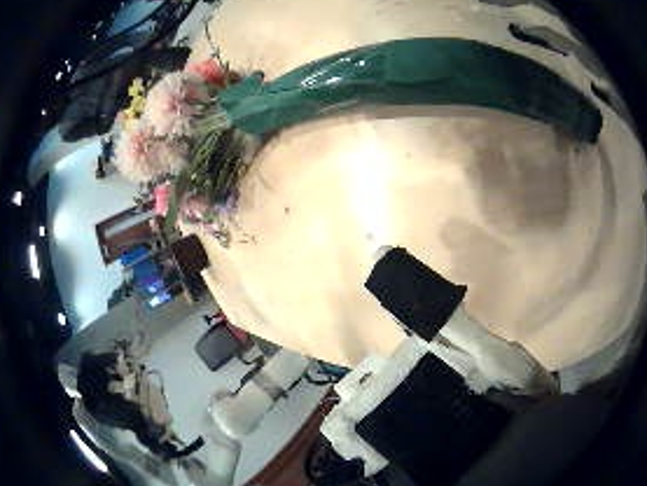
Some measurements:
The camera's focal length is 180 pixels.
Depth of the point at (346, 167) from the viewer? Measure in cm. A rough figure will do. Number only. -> 14
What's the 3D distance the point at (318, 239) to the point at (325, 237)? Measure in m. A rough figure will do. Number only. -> 0.01
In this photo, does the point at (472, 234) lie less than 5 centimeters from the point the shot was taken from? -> No.
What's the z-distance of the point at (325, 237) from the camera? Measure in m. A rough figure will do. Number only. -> 0.18
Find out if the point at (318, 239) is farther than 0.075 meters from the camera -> Yes.
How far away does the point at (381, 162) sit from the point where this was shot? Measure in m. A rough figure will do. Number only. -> 0.12
